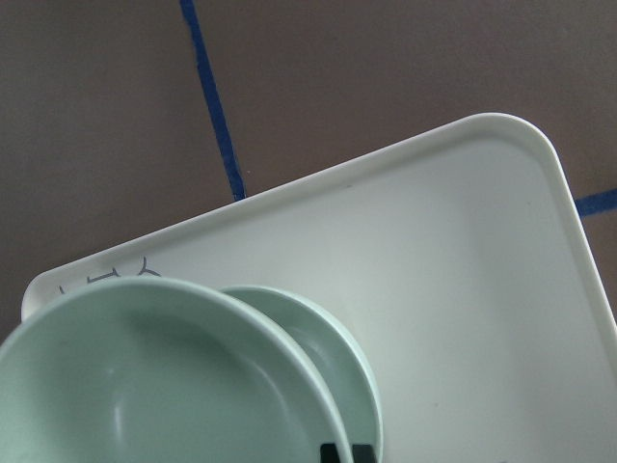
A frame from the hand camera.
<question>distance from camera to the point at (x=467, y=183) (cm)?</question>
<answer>Roughly 24.2 cm from the viewpoint.</answer>
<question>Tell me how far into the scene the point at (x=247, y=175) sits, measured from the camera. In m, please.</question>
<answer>It's about 0.289 m away.</answer>
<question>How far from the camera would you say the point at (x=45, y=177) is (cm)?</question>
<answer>Roughly 34.8 cm from the viewpoint.</answer>
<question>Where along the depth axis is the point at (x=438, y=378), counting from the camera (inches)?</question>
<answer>Around 9.7 in.</answer>
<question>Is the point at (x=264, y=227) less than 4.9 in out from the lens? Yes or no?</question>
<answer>No</answer>
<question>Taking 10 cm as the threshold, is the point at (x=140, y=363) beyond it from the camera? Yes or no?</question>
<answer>Yes</answer>
